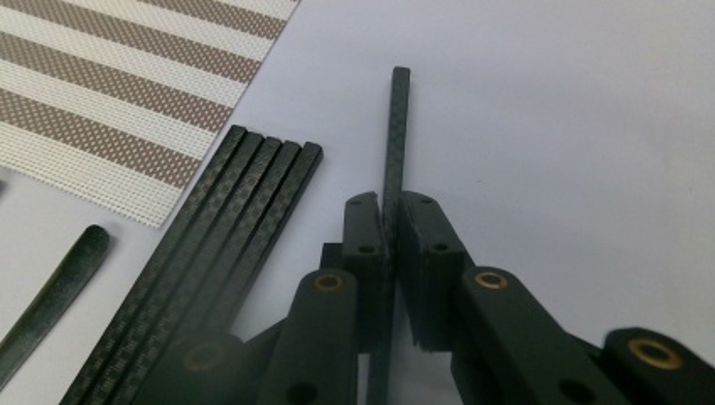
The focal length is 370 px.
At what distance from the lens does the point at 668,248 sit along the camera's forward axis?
0.367 feet

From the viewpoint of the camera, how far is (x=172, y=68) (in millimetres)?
139

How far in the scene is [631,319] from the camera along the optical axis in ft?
0.34

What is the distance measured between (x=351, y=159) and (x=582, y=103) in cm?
8.7

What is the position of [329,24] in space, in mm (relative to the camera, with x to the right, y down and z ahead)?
(-11, -71, 147)

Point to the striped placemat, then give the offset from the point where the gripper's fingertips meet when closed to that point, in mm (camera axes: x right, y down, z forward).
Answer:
[108,93], offset (-101, -48, 22)

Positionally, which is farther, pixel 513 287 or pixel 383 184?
pixel 383 184

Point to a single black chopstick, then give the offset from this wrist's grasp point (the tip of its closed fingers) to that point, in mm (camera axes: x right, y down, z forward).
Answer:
(398, 127), offset (6, -34, 13)

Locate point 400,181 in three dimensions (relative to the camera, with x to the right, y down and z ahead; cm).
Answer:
(1.4, -0.6, 11.5)

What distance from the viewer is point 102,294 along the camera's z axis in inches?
4.23

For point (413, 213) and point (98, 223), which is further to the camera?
point (98, 223)

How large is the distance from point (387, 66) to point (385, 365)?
4.09 inches

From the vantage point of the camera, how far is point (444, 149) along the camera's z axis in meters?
0.12

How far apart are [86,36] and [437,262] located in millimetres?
163

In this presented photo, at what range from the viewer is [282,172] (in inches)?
4.58

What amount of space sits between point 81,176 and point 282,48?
84mm

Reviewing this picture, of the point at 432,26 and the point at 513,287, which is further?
the point at 432,26

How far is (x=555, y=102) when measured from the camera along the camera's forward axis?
13.3cm

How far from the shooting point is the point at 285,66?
139 millimetres
